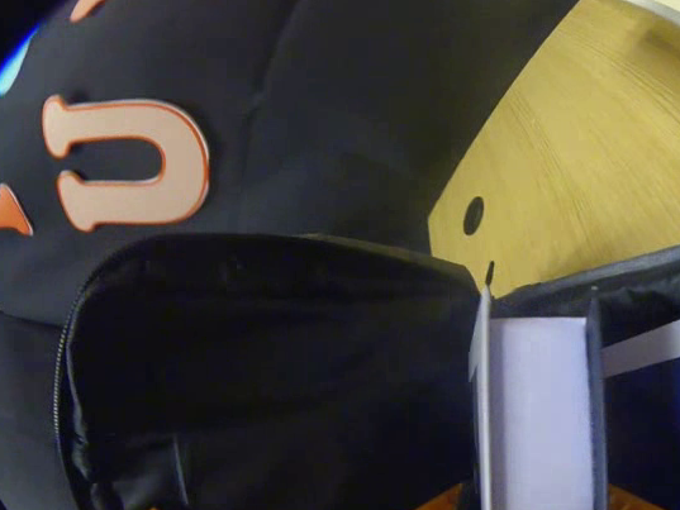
range to the point at 513,382: 4 in
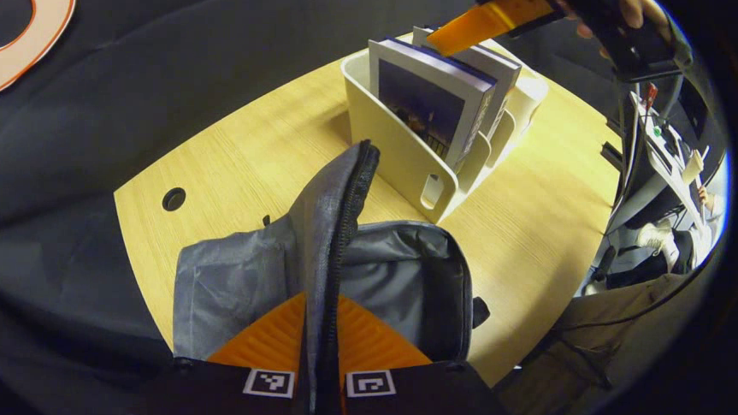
range to the point at 271,20: 16 in
